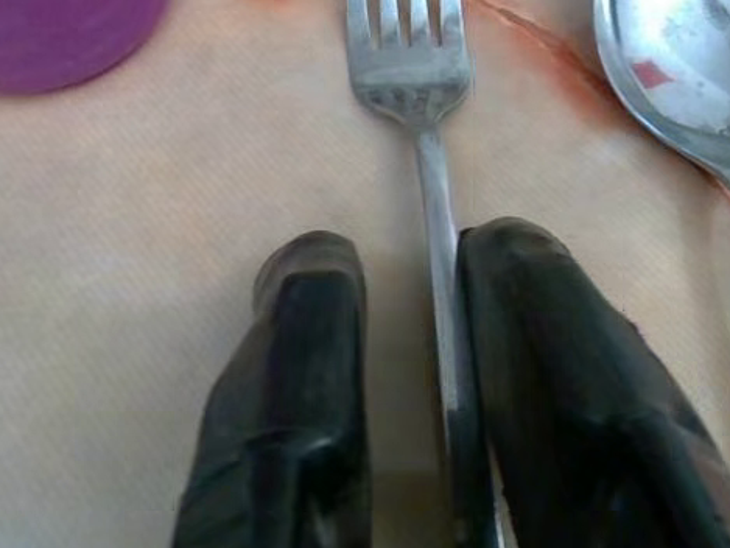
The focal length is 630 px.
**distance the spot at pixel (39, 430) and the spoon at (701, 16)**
13.3 cm

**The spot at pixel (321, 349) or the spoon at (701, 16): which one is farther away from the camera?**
The spoon at (701, 16) is more distant.

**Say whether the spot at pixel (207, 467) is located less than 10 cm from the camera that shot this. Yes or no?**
Yes.

